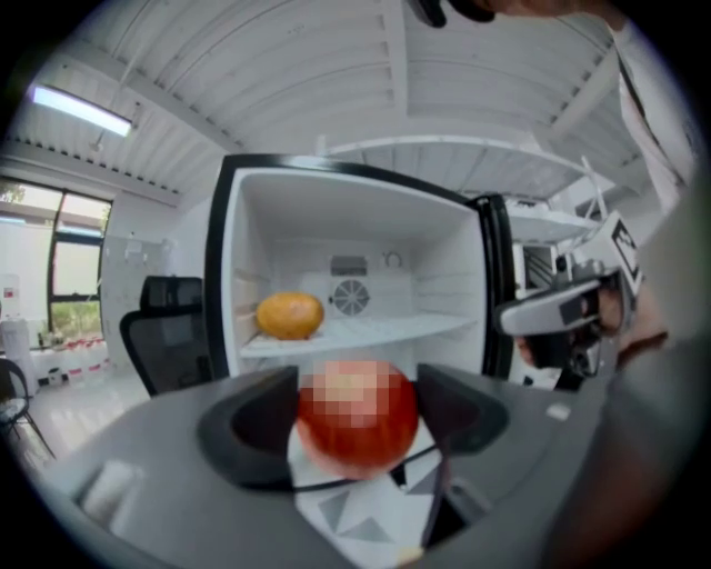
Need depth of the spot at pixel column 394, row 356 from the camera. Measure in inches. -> Around 16.5 inches
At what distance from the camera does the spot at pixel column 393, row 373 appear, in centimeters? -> Around 8.4 centimeters
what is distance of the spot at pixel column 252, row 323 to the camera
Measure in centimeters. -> Around 18.6 centimeters
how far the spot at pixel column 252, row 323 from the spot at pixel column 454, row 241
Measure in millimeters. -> Around 371 millimeters
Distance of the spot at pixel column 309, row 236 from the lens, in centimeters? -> Around 35.1 centimeters
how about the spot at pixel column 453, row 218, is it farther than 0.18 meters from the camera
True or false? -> True
